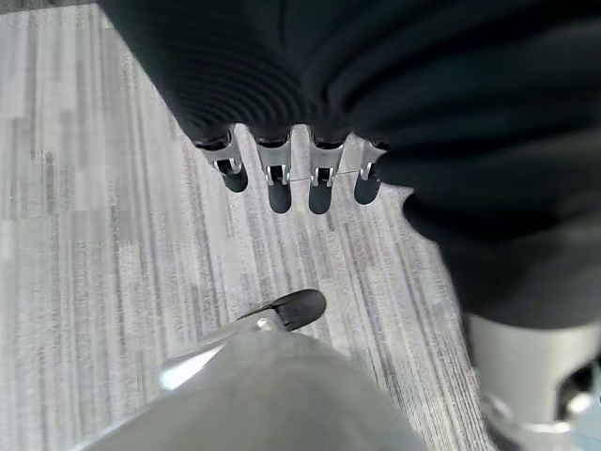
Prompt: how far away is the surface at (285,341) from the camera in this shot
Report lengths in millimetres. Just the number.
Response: 221

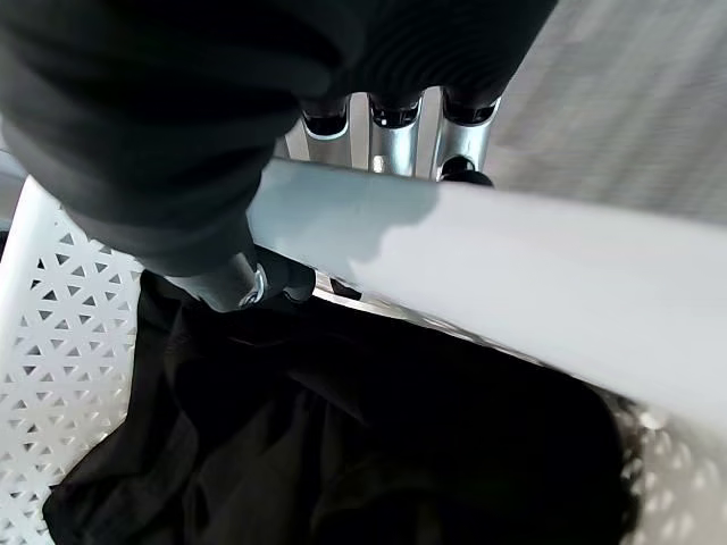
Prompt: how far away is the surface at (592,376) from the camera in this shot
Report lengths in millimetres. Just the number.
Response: 66

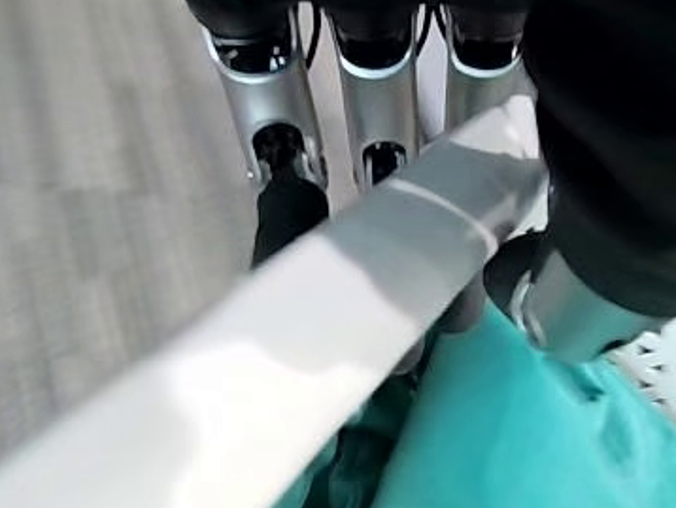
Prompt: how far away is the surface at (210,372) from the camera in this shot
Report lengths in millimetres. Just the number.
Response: 79

